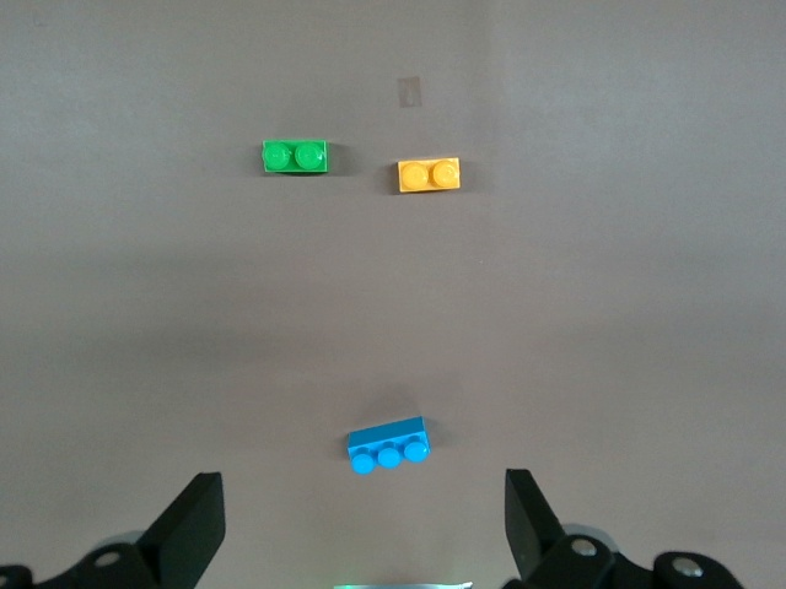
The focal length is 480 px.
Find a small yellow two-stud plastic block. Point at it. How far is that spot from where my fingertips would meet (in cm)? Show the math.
Where the fingertips would meet: at (366, 479), depth ≈ 16.4 cm
Small yellow two-stud plastic block: at (419, 174), depth ≈ 48.3 cm
Forward = object depth − fingertip depth = 48.3 − 16.4 = 31.9 cm
Right of the fingertips ≈ 3.3 cm
Down from the fingertips ≈ -18.9 cm
Total distance = √(forward² + right² + down²) = √(31.9² + 3.3² + (-18.9)²) = 37.2 cm
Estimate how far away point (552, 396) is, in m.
0.600
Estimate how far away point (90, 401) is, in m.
0.574
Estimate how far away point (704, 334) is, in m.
0.589
